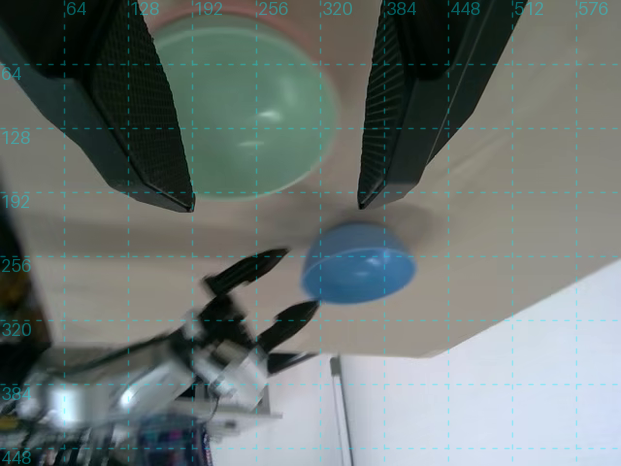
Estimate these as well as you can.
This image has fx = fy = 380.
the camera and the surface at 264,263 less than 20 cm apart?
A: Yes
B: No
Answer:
B
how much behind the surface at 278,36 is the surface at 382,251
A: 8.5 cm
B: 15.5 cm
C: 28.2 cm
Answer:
C
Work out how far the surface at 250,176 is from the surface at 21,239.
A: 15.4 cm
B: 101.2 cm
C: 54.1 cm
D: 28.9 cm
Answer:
D
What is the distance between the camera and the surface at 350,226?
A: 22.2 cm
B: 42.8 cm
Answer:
B
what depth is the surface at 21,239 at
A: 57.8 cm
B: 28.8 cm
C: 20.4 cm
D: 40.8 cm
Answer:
D
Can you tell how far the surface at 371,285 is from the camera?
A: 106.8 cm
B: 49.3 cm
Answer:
B
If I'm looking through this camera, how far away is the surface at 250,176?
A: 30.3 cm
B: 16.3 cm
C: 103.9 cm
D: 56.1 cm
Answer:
A
